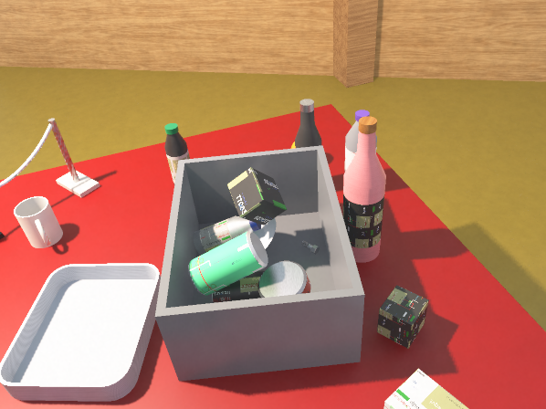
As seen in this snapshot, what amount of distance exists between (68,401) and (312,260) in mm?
498

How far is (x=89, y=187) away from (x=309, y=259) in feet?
1.990

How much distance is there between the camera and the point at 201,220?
108.0cm

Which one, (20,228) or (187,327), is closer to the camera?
(187,327)

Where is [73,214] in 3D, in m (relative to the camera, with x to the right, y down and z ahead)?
(-0.479, 0.023, 1.155)

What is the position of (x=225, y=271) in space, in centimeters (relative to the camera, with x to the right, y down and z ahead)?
(-7.8, 10.9, 77.7)

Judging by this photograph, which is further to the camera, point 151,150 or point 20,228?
point 151,150

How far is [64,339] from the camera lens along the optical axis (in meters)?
0.869

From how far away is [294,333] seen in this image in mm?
730

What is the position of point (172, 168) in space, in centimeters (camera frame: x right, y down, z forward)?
(-24.3, -8.7, 115.9)

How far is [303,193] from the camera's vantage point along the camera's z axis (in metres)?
1.051

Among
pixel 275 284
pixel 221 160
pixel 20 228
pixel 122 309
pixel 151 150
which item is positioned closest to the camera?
pixel 275 284

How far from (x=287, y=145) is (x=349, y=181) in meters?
0.487

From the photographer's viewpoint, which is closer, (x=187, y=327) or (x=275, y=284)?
(x=187, y=327)

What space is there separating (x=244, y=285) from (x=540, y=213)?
6.696 feet

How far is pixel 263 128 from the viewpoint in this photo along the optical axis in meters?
1.401

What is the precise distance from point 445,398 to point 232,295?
15.40 inches

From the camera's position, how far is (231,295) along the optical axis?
836 millimetres

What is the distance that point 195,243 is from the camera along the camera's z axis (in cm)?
93.9

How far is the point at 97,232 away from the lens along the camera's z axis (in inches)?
43.17

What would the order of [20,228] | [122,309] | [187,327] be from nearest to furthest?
[187,327] < [122,309] < [20,228]

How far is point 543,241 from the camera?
7.241 ft

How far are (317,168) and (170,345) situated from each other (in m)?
0.477
